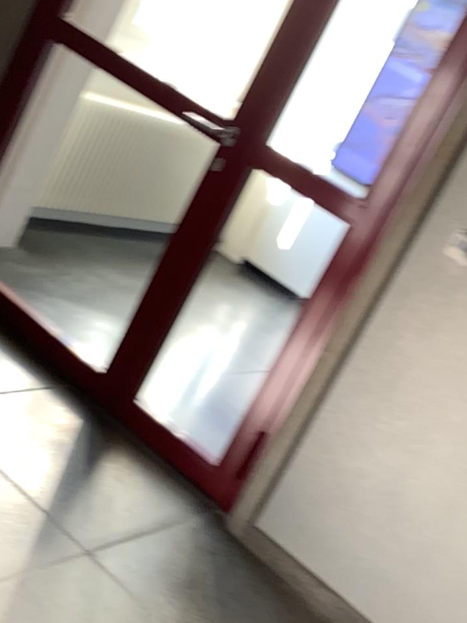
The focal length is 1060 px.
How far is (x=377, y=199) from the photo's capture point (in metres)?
3.16

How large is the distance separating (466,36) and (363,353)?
97 centimetres

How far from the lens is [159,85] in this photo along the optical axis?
3.75m

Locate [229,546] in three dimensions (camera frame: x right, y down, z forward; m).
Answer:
(-0.01, 0.72, 3.28)

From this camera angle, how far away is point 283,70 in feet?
11.0

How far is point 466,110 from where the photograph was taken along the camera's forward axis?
3000 mm

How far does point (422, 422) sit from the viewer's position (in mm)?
3062

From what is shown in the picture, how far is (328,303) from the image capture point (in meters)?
3.28

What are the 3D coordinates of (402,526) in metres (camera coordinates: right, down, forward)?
(0.49, 0.62, 3.09)

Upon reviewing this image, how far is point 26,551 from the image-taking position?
274 centimetres

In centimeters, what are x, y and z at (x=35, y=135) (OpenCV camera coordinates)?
(-84, -75, 446)

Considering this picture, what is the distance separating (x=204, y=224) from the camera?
11.6ft

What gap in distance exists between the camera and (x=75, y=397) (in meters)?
3.66
